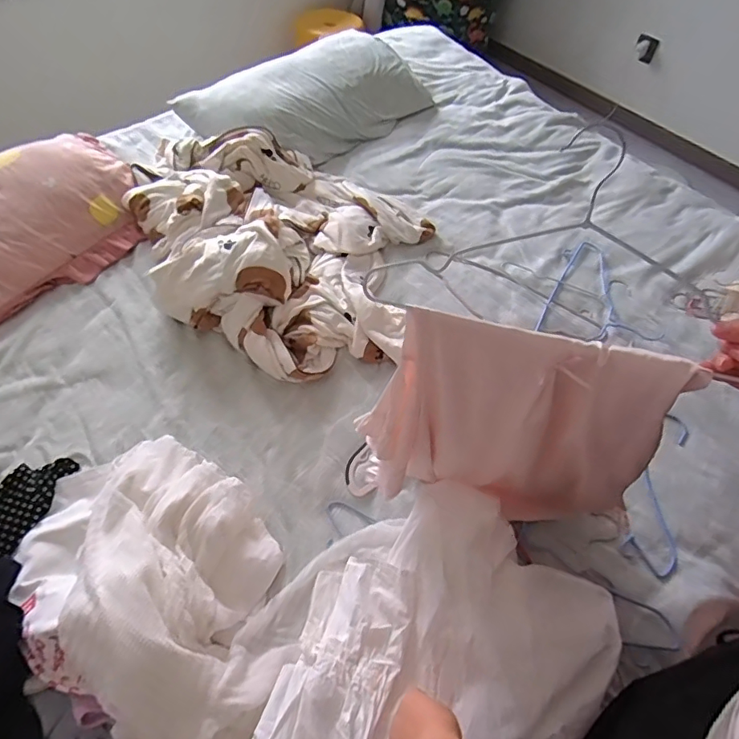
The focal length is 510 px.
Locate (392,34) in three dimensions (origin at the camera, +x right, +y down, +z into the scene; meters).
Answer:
(0.081, -1.188, 1.791)

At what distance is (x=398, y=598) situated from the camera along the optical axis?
2.267 feet

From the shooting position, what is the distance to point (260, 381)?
0.97m

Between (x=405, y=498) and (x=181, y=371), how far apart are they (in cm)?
49.9

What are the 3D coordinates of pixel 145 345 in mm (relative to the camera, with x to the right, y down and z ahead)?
(-458, -49, 1036)

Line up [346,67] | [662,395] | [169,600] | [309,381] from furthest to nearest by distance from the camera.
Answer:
[346,67] > [309,381] > [169,600] > [662,395]

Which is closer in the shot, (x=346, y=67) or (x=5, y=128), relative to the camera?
(x=346, y=67)

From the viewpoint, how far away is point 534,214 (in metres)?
1.29

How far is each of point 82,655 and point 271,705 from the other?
24.8cm

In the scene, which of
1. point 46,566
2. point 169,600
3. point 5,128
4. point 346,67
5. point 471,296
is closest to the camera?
point 169,600

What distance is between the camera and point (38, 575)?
745mm

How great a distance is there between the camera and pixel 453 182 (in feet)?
4.45

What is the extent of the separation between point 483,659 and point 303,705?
0.776 feet

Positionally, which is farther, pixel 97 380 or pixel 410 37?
pixel 410 37

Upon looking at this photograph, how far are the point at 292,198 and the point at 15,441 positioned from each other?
0.81 metres

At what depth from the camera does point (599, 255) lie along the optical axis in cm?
119.2

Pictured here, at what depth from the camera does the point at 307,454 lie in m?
0.89

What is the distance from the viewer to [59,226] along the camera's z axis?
1127mm

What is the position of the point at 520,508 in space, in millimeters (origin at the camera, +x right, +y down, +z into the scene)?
(243, 224, 813)

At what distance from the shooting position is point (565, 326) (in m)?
1.07

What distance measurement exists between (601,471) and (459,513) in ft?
0.67

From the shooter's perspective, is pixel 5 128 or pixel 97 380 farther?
pixel 5 128

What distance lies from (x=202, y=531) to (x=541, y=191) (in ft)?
3.83
